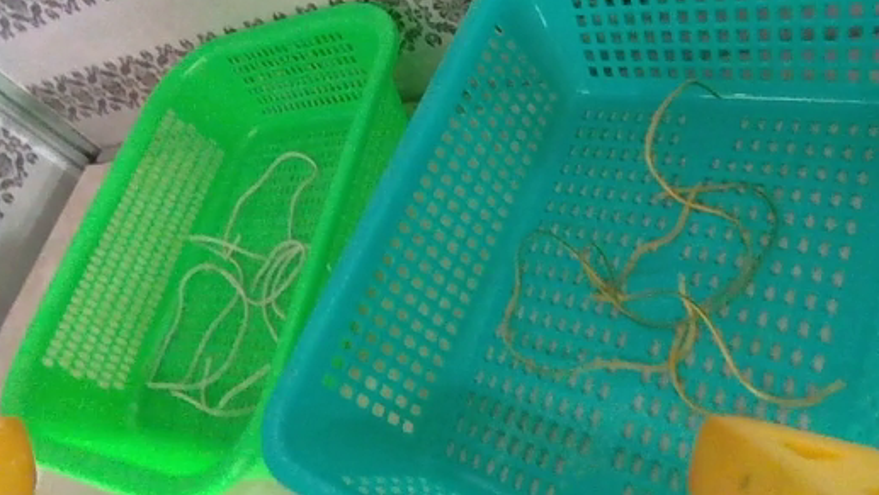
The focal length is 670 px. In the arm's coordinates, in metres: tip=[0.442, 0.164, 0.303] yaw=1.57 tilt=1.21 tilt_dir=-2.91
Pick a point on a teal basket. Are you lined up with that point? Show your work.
Teal basket: at (497, 480)
Where the gripper would land if lowered straight down: below the image
Error right in the image ~ -0.083 m
Error up in the image ~ 0.083 m
Image right, in the arm's axes = (cos(yaw), sin(yaw)) = (cos(1.57), sin(1.57)) = (0.001, 1.000)
Image up, in the arm's axes = (-sin(yaw), cos(yaw)) = (-1.000, 0.001)
Move = error right * image right + error up * image up = -0.083 * (0.001, 1.000) + 0.083 * (-1.000, 0.001) = (-0.083, -0.083) m
Goal = tip + move = (0.442, 0.164) + (-0.083, -0.083) = (0.359, 0.081) m
Distance to move = sqrt((-0.083)**2 + (-0.083)**2) = 0.117 m
Lined up (within 0.02 m)? 0.117 >= 0.02, so no
